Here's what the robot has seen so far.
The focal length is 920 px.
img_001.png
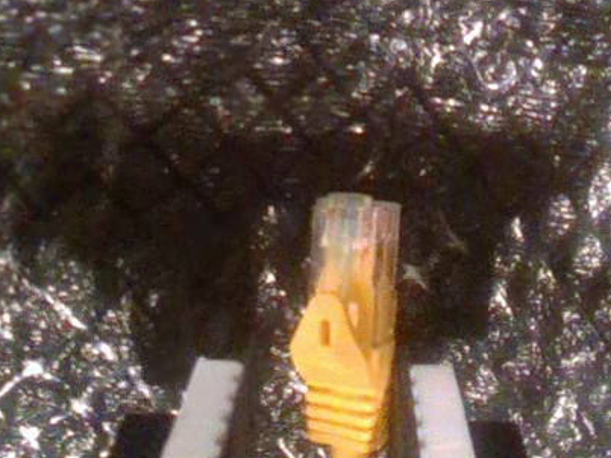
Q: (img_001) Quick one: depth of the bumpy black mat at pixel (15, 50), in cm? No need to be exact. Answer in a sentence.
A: The bumpy black mat at pixel (15, 50) sits 12 cm from the camera.
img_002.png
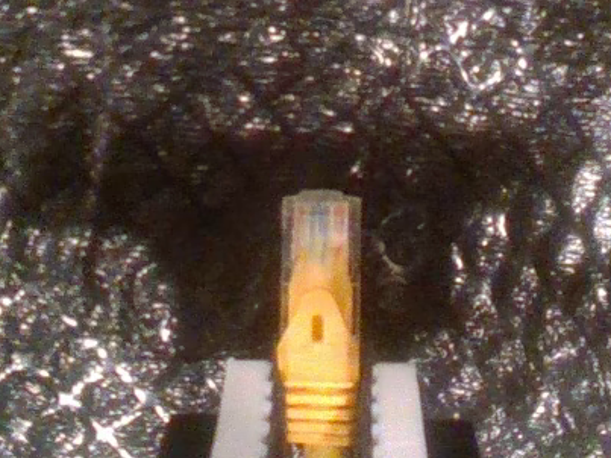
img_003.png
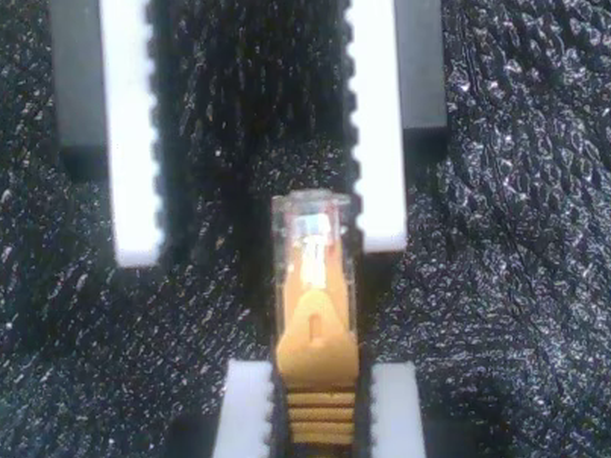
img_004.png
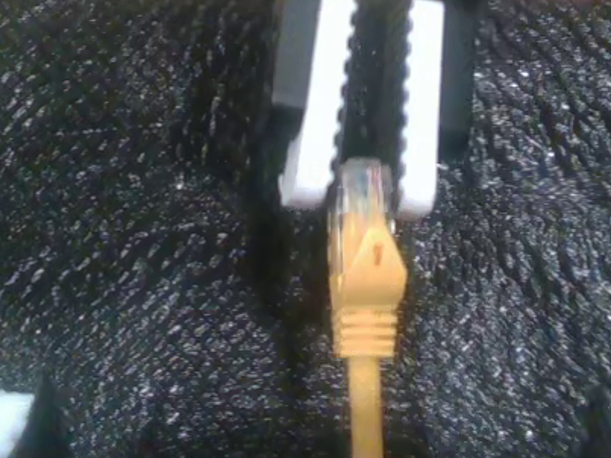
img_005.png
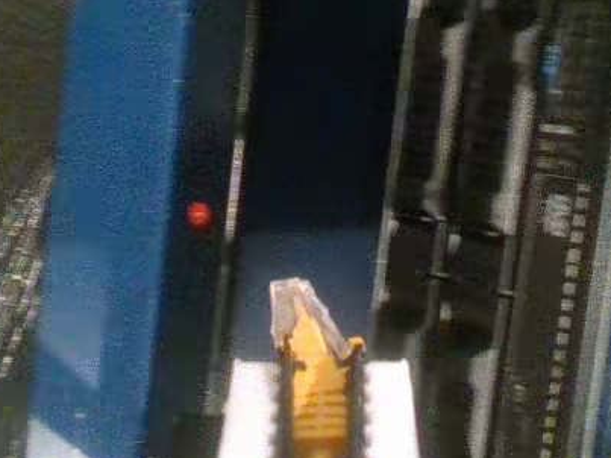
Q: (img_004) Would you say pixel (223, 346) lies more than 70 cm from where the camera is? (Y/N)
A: N
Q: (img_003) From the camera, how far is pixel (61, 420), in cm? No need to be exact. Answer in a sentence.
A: The z-distance from the camera to pixel (61, 420) is 37 cm.
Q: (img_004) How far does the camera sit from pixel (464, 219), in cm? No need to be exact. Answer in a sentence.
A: Pixel (464, 219) has a depth from the camera of 45 cm.
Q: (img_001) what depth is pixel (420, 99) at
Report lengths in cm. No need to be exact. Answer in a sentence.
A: As far as I can tell, pixel (420, 99) is 13 cm from the camera.
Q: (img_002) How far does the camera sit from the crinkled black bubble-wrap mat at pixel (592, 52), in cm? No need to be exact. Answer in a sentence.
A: Measured from the camera, the crinkled black bubble-wrap mat at pixel (592, 52) is 13 cm away.
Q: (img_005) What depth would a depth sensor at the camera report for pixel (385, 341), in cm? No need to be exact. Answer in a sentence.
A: The camera's distance to pixel (385, 341) comes out to 34 cm.
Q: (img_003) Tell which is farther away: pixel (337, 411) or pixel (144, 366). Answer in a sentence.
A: From the camera's viewpoint, the farther of pixel (337, 411) and pixel (144, 366) is pixel (144, 366).
